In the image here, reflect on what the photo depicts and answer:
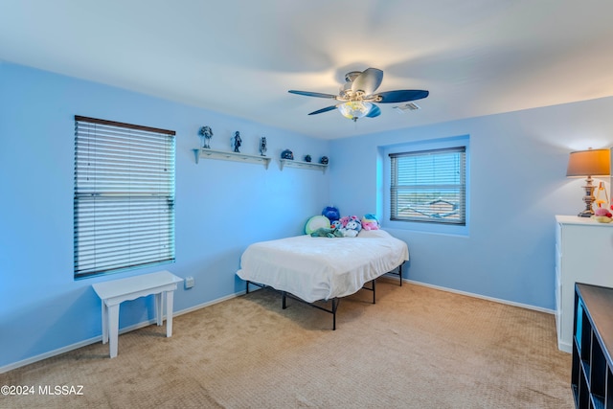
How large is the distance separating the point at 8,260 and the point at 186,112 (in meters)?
2.03

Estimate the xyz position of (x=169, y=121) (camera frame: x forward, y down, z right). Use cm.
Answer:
(304, -91, -151)

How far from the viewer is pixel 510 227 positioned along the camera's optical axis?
3.38 meters

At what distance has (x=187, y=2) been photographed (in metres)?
1.48

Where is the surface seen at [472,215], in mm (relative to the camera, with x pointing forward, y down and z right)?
(3645, 139, 2187)

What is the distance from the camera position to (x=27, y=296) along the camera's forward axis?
224 cm

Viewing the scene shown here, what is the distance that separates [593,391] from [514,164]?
2643 mm

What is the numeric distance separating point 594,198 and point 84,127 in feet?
16.0

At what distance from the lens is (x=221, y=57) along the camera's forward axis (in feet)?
6.79

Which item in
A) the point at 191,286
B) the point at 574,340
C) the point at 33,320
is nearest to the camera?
the point at 574,340

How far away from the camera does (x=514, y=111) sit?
328 centimetres

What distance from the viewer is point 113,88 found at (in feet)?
8.68

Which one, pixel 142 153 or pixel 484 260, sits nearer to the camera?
pixel 142 153

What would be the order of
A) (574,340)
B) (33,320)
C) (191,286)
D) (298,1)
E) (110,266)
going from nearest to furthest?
(298,1)
(574,340)
(33,320)
(110,266)
(191,286)

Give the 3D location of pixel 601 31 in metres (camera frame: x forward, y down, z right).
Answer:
(1.67, -1.05, 1.78)

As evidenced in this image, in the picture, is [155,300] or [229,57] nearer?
[229,57]

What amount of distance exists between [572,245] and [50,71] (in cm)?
459

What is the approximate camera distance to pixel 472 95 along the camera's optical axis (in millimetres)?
2797

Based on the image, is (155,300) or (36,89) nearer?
(36,89)

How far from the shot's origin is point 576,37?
175 cm

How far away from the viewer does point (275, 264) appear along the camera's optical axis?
3.11m

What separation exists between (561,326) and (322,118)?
3.23 metres

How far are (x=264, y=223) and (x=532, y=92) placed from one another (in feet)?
11.2
